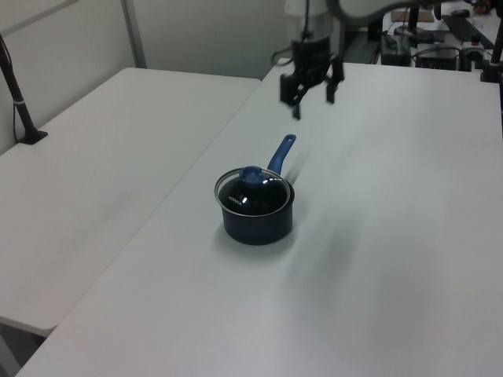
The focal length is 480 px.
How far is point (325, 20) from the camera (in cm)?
86.3
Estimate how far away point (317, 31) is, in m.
0.868
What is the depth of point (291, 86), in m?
0.937
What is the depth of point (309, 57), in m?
0.906
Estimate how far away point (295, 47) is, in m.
0.916
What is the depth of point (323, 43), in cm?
89.4
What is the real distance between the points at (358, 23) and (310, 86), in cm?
20.5
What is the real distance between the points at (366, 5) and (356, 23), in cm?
4.4
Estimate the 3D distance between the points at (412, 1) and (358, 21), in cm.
8.4
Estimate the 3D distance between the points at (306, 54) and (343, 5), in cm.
16.6
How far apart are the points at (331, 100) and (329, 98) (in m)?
0.006
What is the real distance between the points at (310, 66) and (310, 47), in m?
0.038
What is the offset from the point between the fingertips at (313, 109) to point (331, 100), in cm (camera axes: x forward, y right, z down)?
0.9, 3.8, -2.0
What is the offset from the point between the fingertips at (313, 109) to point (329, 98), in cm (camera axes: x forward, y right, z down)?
1.0, 3.5, -2.5
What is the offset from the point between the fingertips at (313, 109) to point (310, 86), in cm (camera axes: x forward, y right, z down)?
-5.3, -1.3, -3.7
